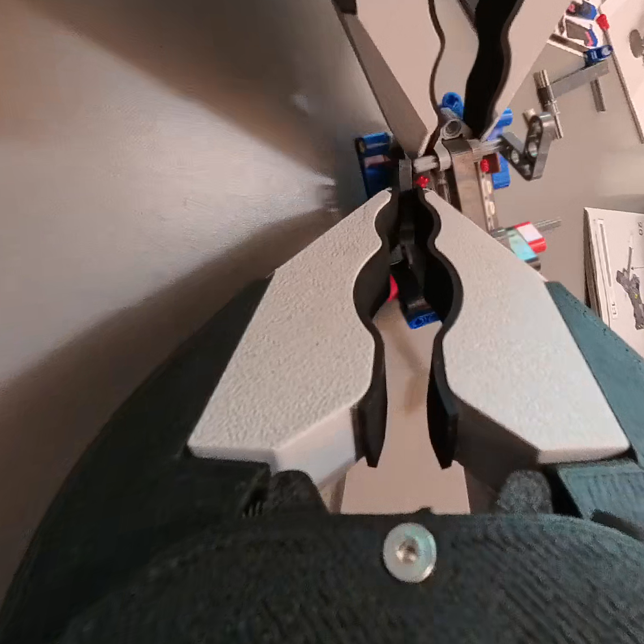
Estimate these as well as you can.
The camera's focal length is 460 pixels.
> Would you say the surface at (472, 73) sits under 30 centimeters away from the camera? Write 1 for yes and 0 for no.
1
> What's the distance from my viewpoint to the surface at (64, 219)?
I'd say 13.2 centimeters.
> Does the camera see the surface at (365, 540) from a shorter distance than the surface at (78, 171)? Write 1 for yes and 0 for no.
1
> What's the depth to the surface at (99, 302)?
The surface at (99, 302) sits about 14.0 centimeters away.
> Estimate the distance between the camera and the surface at (203, 247).
I'd estimate 15.0 centimeters.
> Compute the depth of the surface at (62, 18) in camera coordinates.
About 12.3 centimeters.
